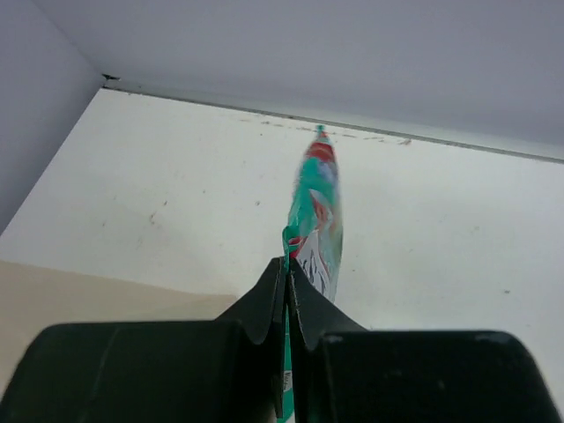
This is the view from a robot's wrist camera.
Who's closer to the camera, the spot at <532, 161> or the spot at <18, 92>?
The spot at <532, 161>

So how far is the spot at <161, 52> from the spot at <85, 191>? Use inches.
11.4 in

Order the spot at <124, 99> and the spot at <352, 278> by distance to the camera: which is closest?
The spot at <352, 278>

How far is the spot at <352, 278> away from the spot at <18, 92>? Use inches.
27.6 in

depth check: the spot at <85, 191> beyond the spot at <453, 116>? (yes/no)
Yes

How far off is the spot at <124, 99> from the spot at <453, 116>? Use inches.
24.6 in

